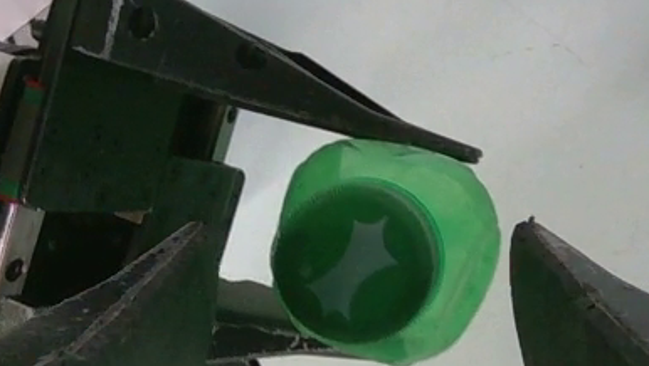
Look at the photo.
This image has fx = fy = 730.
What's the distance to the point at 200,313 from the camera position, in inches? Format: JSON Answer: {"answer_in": 5.4}
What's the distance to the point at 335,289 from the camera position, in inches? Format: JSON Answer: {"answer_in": 6.7}
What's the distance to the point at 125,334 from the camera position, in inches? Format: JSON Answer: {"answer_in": 3.9}
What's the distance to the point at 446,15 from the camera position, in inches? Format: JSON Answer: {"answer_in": 22.4}
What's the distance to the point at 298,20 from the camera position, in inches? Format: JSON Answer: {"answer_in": 24.7}
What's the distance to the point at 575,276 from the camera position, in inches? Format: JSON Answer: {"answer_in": 4.3}
